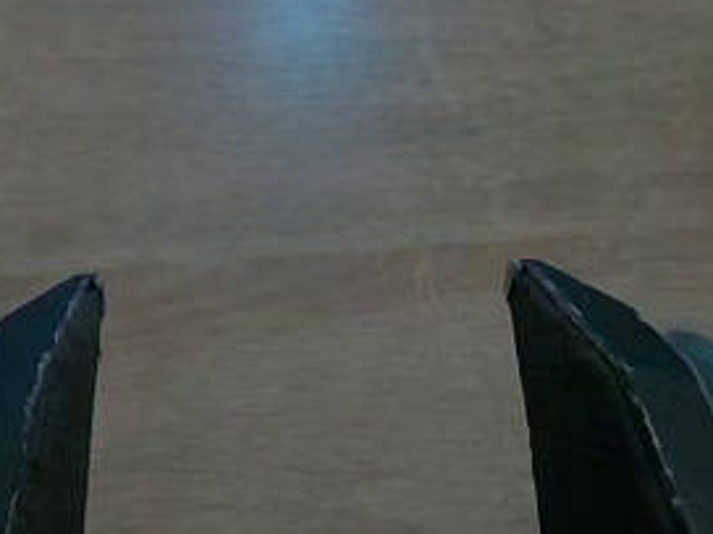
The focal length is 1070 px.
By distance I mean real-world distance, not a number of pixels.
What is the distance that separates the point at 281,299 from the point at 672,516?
21.6 centimetres

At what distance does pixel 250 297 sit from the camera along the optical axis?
0.289 metres

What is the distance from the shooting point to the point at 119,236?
301 mm

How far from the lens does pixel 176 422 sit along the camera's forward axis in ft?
0.850

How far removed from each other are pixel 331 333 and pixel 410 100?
10.5 cm

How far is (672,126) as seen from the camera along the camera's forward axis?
14.07 inches

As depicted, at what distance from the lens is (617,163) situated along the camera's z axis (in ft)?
1.121

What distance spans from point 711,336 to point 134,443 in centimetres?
15.1

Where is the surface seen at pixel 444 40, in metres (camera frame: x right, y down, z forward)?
(0.031, -0.081, 0.383)

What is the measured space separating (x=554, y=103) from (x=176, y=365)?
0.535 feet

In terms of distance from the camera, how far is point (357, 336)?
11.14 inches

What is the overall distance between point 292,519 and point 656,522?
17.4 cm

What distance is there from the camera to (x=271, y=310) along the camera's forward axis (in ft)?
0.941

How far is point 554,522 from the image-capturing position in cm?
9.9

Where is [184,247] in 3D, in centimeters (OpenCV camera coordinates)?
(-4.8, -0.6, 30.0)

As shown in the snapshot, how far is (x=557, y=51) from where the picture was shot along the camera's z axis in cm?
38.4

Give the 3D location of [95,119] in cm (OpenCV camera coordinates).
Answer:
(-8.4, -4.8, 33.7)
